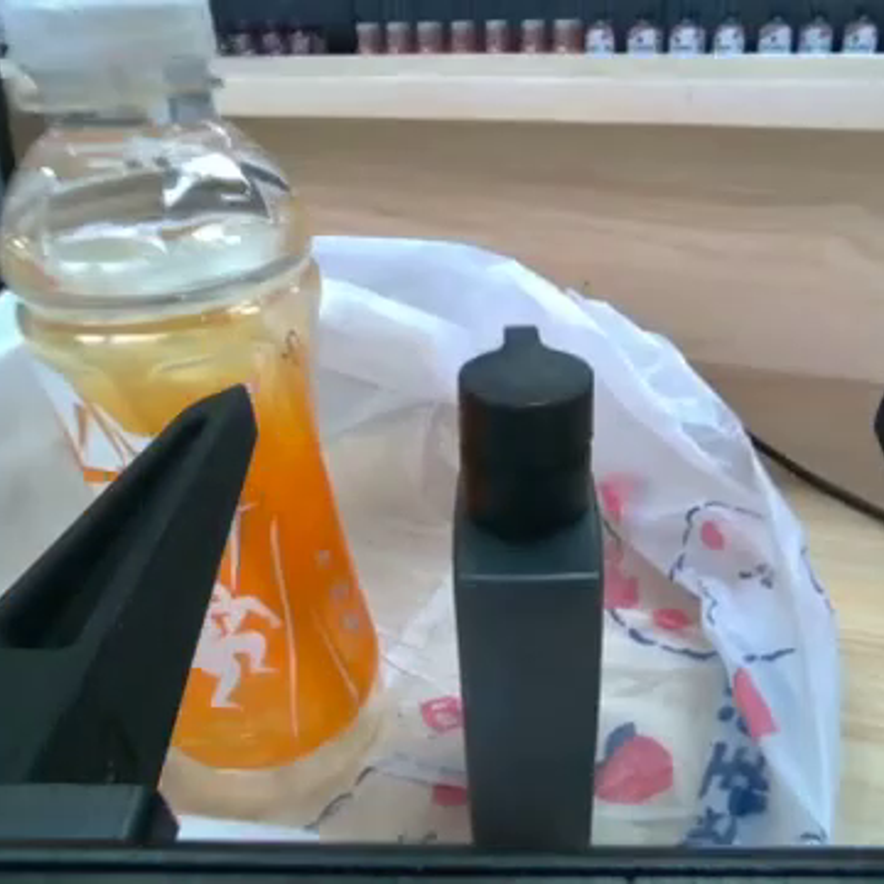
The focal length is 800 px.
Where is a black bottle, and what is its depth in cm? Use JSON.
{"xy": [529, 529], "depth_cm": 17.8}
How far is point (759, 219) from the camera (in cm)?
44.3
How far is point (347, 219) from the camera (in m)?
0.515
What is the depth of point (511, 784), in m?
0.201
